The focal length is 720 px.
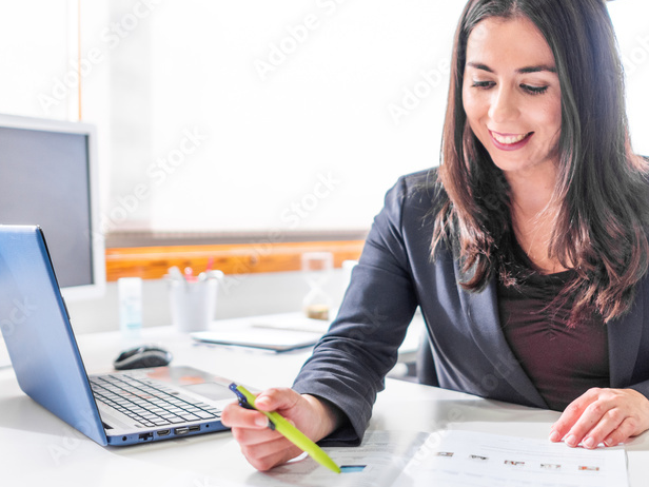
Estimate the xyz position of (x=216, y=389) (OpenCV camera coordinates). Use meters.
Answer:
(-0.17, 0.24, 1.19)

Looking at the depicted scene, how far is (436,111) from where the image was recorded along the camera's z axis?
2799mm

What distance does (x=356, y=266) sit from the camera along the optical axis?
1320 mm

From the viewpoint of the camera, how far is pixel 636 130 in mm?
2679

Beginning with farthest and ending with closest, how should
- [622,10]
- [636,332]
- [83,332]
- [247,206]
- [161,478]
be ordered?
1. [622,10]
2. [247,206]
3. [83,332]
4. [636,332]
5. [161,478]

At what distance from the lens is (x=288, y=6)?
231 cm

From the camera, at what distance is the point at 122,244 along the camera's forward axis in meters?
2.00

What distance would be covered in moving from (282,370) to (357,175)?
1230mm

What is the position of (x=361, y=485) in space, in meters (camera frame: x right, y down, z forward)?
(0.04, 0.25, 0.76)

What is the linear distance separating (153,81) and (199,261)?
0.52 m

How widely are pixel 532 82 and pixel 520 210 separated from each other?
25 cm

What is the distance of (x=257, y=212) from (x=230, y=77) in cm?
42

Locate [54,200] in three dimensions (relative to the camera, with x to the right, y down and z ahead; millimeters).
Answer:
(-558, -89, 1544)

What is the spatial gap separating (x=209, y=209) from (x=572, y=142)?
4.01 feet

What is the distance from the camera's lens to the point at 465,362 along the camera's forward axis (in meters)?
1.26

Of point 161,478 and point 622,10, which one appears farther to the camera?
point 622,10

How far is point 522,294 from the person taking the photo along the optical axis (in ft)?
4.06

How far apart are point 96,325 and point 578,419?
1.36 m

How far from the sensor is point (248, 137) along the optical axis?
2230 millimetres

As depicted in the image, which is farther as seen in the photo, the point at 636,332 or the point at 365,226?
the point at 365,226

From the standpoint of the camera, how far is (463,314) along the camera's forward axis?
1237 mm

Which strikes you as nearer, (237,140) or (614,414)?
(614,414)

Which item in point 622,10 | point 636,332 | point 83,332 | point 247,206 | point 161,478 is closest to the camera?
point 161,478
